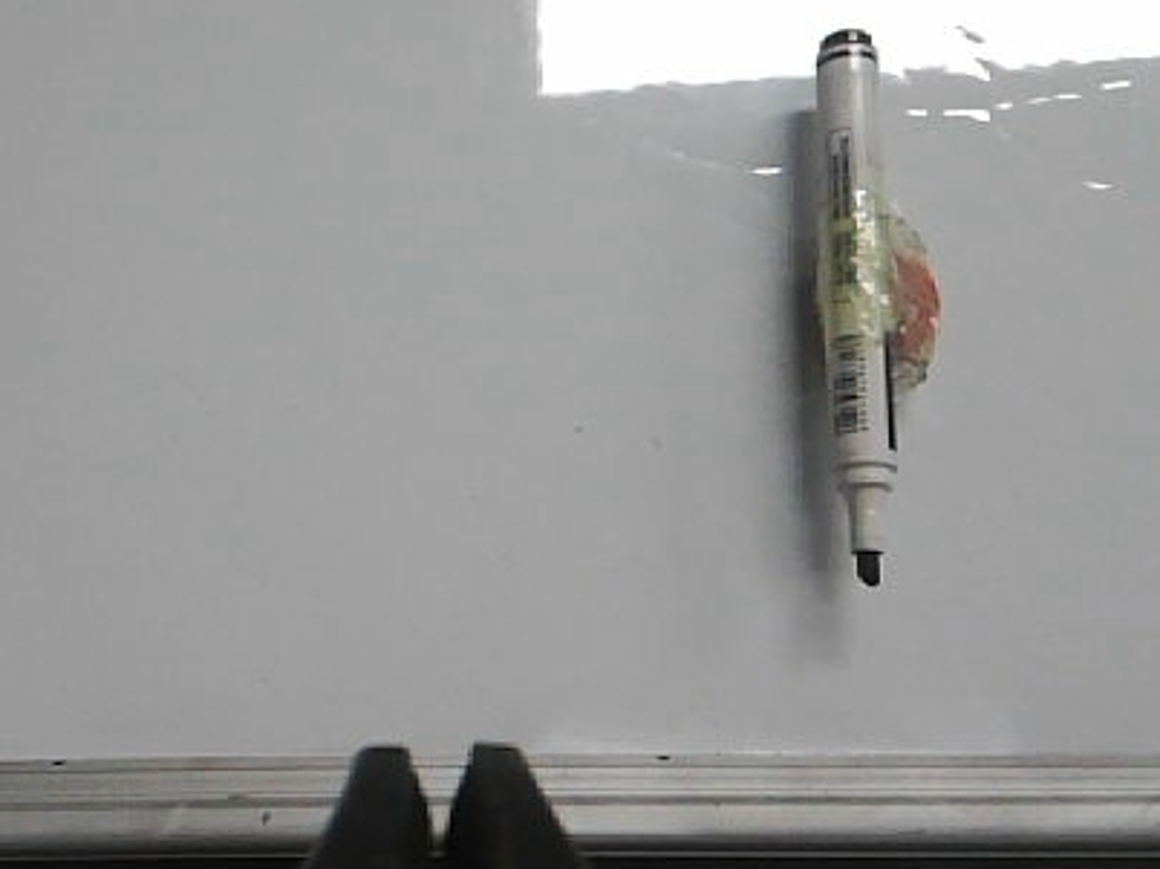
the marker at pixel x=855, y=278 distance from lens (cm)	33
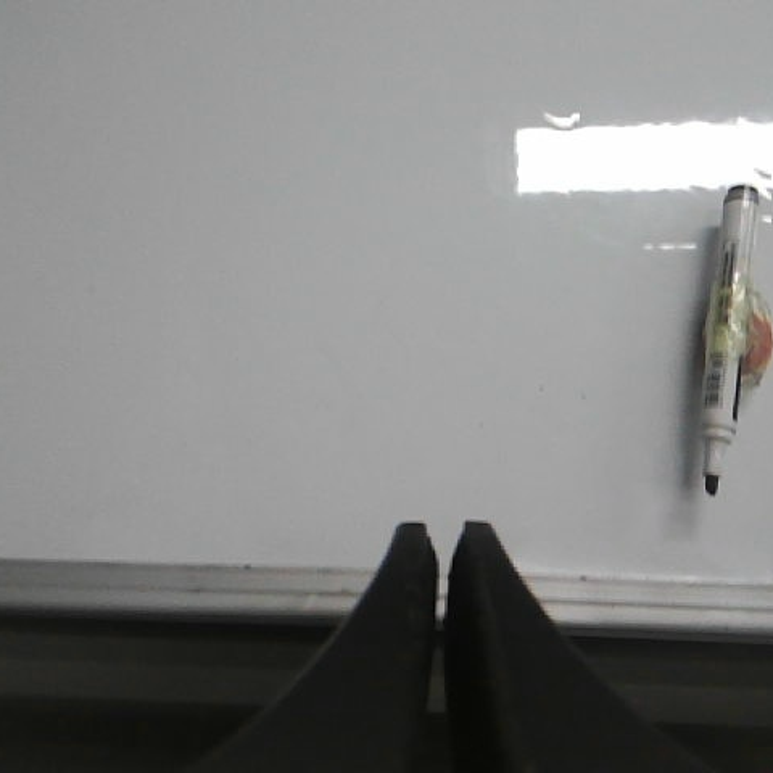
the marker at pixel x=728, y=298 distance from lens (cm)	33
